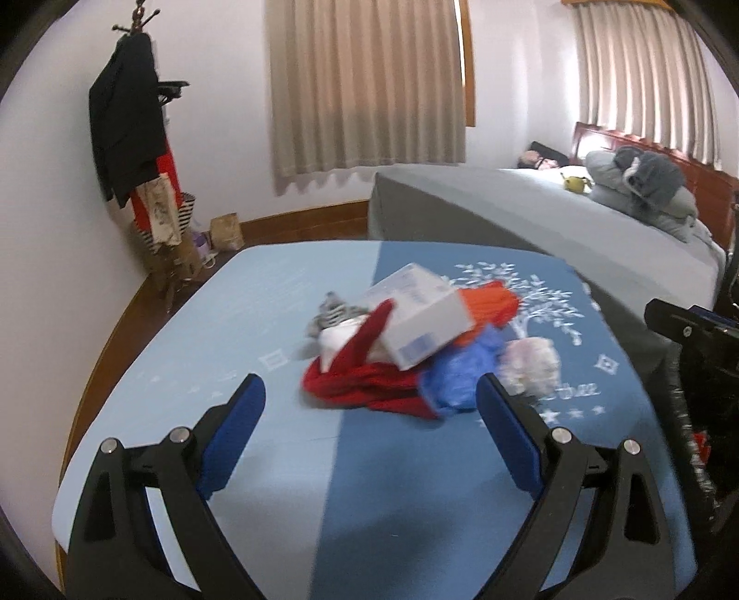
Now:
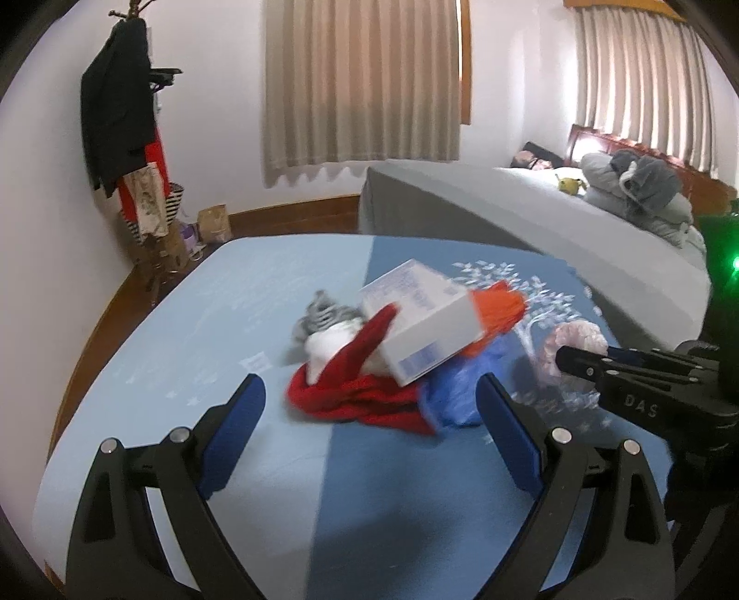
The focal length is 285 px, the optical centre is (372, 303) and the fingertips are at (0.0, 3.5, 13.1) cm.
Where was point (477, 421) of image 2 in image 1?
[473, 407]
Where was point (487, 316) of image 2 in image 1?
[477, 310]
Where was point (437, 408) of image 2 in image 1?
[434, 392]
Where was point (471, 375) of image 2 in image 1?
[465, 362]
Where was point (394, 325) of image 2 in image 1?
[392, 318]
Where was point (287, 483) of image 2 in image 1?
[296, 474]
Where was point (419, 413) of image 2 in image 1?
[419, 397]
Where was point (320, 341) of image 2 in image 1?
[330, 335]
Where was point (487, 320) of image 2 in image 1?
[476, 313]
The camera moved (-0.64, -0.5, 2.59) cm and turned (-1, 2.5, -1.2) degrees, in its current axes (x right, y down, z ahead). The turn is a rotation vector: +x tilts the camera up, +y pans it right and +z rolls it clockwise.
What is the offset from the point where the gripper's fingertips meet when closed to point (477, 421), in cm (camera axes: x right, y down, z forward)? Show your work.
Same point in image 1: (473, 407)
Lens distortion: too large to triangulate
Estimated depth ≈ 16.5 cm
Right of the camera ≈ 6.8 cm
Down from the camera ≈ 7.7 cm
Offset = (right, down, depth) − fingertips = (6.8, 7.7, 16.5) − (0.0, 3.5, 13.1) = (6.8, 4.2, 3.4) cm
Between the fingers? no
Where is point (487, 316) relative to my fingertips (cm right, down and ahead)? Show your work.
Same point in image 1: (477, 310)
Lens distortion: too large to triangulate
Estimated depth ≈ 16.7 cm
Right of the camera ≈ 7.2 cm
Down from the camera ≈ 0.8 cm
Offset = (right, down, depth) − fingertips = (7.2, 0.8, 16.7) − (0.0, 3.5, 13.1) = (7.2, -2.7, 3.6) cm
Between the fingers? no
